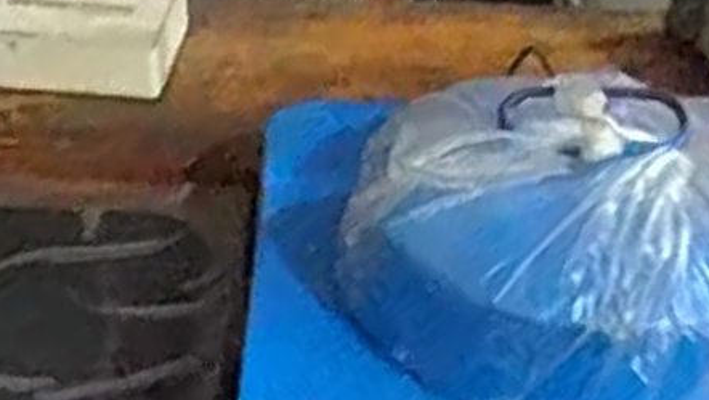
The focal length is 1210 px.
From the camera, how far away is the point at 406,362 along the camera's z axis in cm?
41.6

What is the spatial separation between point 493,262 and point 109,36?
0.311m

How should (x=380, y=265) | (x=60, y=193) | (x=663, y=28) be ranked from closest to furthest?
(x=380, y=265)
(x=60, y=193)
(x=663, y=28)

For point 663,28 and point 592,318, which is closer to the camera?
point 592,318

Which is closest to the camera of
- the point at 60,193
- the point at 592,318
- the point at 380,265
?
the point at 592,318

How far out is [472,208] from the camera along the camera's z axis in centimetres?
40.0

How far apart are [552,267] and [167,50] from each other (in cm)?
32.9

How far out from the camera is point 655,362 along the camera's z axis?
1.228 feet

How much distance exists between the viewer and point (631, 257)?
1.245ft

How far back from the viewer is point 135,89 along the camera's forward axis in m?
0.627

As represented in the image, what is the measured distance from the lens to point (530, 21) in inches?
28.20

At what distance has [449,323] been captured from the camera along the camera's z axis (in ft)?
1.304

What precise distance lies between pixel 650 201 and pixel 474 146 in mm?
62

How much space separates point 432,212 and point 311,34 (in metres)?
0.332

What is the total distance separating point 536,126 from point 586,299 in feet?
0.242

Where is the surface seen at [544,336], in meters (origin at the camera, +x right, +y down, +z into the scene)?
(0.059, 0.043, 0.377)

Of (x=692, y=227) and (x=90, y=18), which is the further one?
(x=90, y=18)

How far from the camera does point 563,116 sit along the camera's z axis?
422mm

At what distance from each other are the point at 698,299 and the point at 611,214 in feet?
0.126

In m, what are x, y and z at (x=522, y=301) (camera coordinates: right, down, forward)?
(0.053, 0.032, 0.381)

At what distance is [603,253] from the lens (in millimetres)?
382

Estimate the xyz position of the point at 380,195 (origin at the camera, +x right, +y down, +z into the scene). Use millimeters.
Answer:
(9, -2, 406)

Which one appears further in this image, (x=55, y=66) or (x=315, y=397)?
(x=55, y=66)
